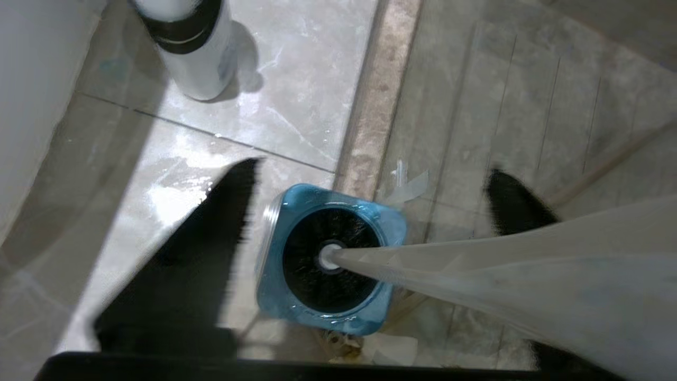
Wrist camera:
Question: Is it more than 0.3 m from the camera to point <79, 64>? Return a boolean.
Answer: True

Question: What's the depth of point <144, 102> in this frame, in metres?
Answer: 0.374

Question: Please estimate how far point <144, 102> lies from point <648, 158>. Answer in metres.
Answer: 0.751

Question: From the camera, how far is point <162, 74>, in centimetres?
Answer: 38.0

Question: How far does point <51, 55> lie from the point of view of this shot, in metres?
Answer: 0.322

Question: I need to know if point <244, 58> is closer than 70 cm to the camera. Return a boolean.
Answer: True

